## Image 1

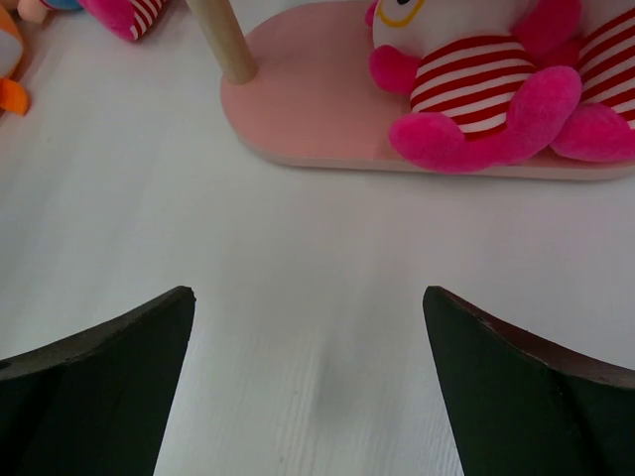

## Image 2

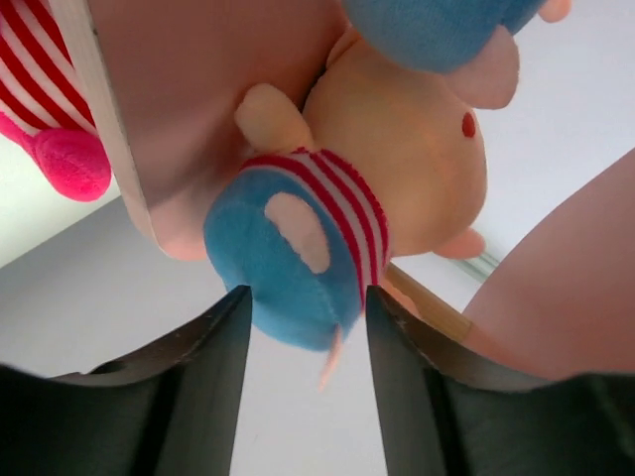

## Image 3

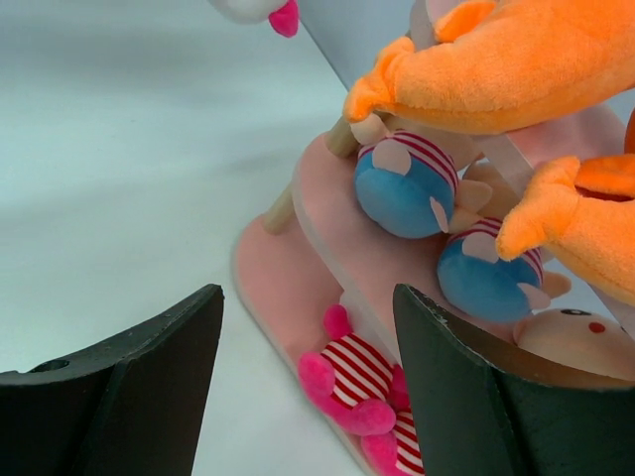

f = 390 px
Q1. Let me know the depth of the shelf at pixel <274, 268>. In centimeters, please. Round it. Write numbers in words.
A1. forty-eight centimetres

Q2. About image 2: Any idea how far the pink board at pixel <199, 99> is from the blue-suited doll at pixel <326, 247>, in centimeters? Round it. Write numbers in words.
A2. seven centimetres

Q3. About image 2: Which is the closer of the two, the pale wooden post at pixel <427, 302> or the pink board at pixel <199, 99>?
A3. the pink board

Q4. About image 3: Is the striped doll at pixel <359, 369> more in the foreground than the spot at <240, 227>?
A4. yes

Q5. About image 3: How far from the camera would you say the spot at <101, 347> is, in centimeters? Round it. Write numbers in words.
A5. nine centimetres

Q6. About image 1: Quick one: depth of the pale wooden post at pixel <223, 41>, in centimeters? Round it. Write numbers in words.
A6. thirty-one centimetres

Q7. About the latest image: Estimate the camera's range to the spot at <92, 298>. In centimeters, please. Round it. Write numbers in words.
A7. thirty-nine centimetres

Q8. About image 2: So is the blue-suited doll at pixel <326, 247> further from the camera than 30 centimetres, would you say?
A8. no

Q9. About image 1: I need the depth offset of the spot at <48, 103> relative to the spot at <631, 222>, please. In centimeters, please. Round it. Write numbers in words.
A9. fifteen centimetres

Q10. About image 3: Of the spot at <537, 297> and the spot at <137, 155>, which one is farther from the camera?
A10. the spot at <137, 155>

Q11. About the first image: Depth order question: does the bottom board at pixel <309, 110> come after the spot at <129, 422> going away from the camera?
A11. yes

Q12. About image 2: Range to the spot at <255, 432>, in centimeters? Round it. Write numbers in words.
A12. thirty-nine centimetres

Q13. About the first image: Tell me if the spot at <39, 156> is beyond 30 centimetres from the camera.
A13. yes

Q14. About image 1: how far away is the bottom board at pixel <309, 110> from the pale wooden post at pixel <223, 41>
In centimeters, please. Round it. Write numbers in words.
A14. nine centimetres

